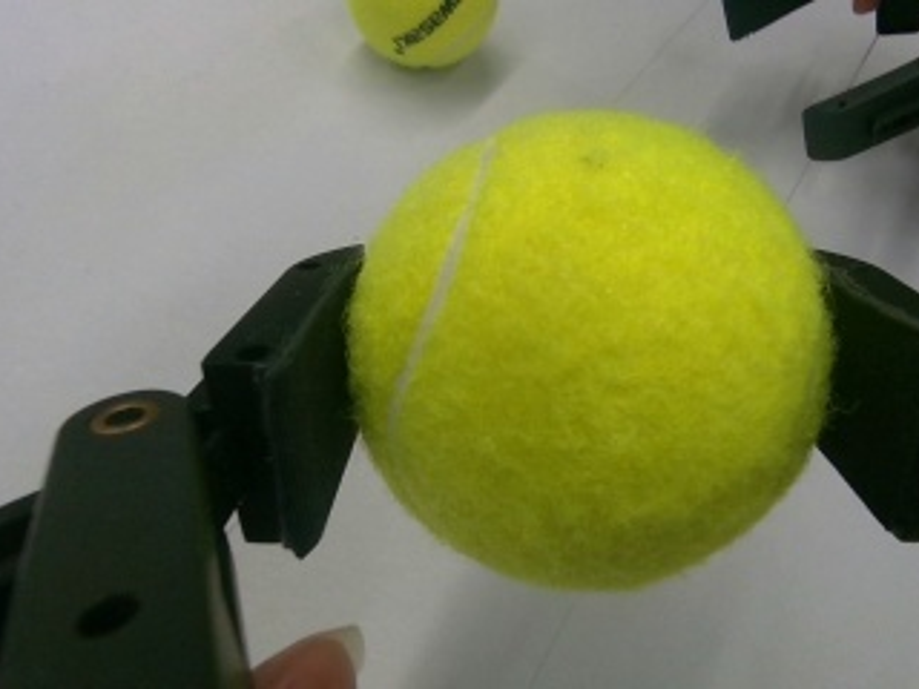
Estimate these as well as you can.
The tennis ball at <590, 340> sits 7.6 cm from the camera.
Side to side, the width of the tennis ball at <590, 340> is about 7.0 cm.
